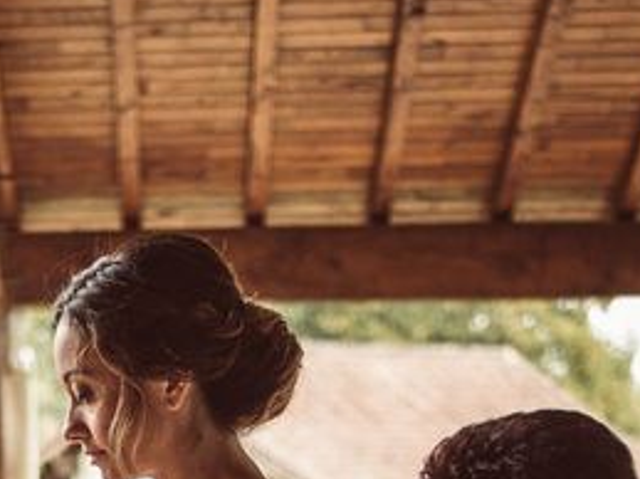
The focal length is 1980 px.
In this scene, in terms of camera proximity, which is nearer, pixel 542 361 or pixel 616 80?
pixel 616 80

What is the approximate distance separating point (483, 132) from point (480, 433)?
16.7ft

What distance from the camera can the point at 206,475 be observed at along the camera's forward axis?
2016 millimetres

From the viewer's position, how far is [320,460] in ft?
58.9

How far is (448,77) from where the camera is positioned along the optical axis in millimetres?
6449

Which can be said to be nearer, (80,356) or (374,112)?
(80,356)

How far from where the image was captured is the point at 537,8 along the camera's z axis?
6141mm

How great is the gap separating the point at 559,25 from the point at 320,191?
1.19 metres

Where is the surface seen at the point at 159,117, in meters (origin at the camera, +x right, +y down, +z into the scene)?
(-0.53, -0.40, 6.52)

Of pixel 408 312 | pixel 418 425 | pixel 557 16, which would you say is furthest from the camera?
pixel 408 312

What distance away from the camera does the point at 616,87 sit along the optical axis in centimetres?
654

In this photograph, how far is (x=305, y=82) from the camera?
21.1 ft

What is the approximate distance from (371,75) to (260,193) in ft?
2.20

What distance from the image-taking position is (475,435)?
1.64m

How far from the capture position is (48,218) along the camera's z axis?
688 cm

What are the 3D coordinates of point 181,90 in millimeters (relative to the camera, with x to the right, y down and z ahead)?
(-447, -484, 6408)

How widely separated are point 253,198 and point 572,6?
4.46 feet

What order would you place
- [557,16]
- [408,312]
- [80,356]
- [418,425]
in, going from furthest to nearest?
1. [408,312]
2. [418,425]
3. [557,16]
4. [80,356]

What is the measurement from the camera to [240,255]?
6931 mm

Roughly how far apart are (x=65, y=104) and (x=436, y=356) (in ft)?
45.8

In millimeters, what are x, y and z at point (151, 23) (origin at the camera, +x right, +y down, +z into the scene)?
(-514, -662, 6065)

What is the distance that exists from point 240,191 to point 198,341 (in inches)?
194

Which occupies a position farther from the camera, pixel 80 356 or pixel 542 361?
pixel 542 361
